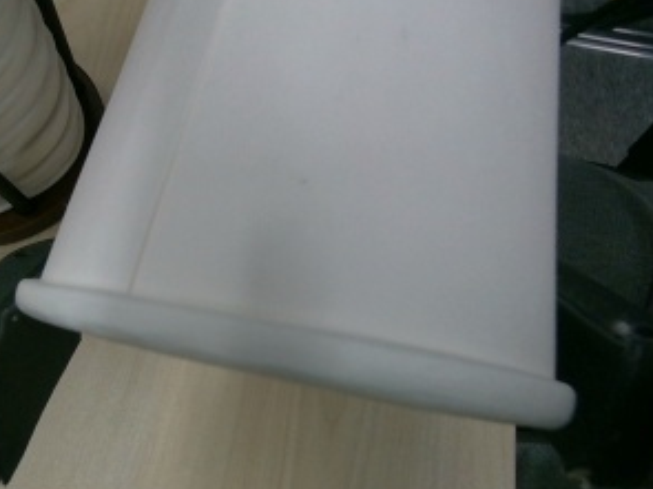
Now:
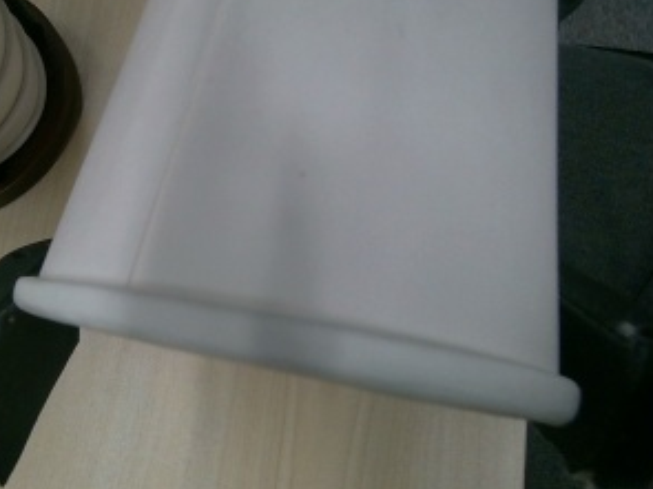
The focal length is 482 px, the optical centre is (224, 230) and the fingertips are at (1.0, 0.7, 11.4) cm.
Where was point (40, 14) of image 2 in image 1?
[89, 79]
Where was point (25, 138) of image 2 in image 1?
[59, 177]
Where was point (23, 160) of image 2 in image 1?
[53, 196]
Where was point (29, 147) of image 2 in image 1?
[60, 185]
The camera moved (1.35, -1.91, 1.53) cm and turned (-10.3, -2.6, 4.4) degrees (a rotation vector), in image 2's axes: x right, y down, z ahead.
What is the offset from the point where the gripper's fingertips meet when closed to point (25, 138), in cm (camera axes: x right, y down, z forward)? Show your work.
Match in image 1: (59, 177)
Lens distortion: small
Corrected for the turn = (59, 177) rotated by (10.3, 2.6, -4.4) degrees = (71, 101)
Disparity in x = 71 − 25 = 46 px
Pixels from centre = 71 − 224 = -153 px
Depth = (focal length × move right − pixels from centre × move ahead) ÷ disparity = (482 × 1.35 − (-153) × 1.53) ÷ 46 = (650.7 − (-234.09)) ÷ 46 = 884.79 ÷ 46 = 19.2 cm
Right of the camera = (x − centre x) × depth ÷ focal length = (25 − 224) × 19.2 ÷ 482 = -7.9 cm
Down from the camera = (y − centre y) × depth ÷ focal length = (138 − 230) × 19.2 ÷ 482 = -3.7 cm
From the fingertips = (right, down, depth) − fingertips = (-7.9, -3.7, 19.2) − (1.0, 0.7, 11.4) = (-8.9, -4.4, 7.8) cm
Between the fingers? no
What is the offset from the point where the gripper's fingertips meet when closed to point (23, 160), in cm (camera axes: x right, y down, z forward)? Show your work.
Match in image 1: (53, 196)
Lens distortion: small
Corrected for the turn = (53, 196) rotated by (10.3, 2.6, -4.4) degrees = (68, 121)
Disparity in x = 68 − 23 = 45 px
Pixels from centre = 68 − 224 = -156 px
Depth = (focal length × move right − pixels from centre × move ahead) ÷ disparity = (482 × 1.35 − (-156) × 1.53) ÷ 45 = (650.7 − (-238.68)) ÷ 45 = 889.38 ÷ 45 = 19.8 cm
Right of the camera = (x − centre x) × depth ÷ focal length = (23 − 224) × 19.8 ÷ 482 = -8.3 cm
Down from the camera = (y − centre y) × depth ÷ focal length = (160 − 230) × 19.8 ÷ 482 = -2.9 cm
From the fingertips = (right, down, depth) − fingertips = (-8.3, -2.9, 19.8) − (1.0, 0.7, 11.4) = (-9.3, -3.6, 8.4) cm
Between the fingers? no
